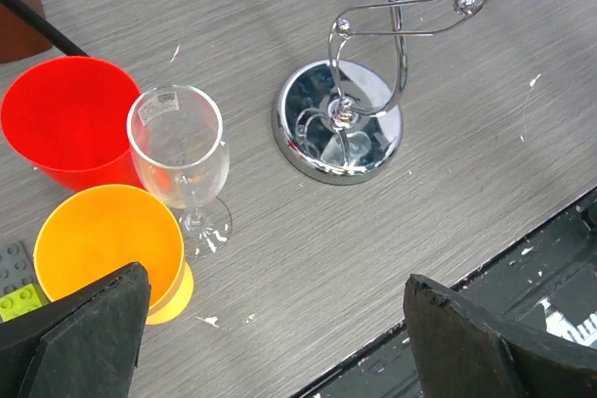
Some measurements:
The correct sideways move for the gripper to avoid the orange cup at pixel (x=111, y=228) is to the right.
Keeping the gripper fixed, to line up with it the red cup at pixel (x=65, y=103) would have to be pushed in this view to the right.
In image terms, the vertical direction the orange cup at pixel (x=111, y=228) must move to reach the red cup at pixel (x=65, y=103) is up.
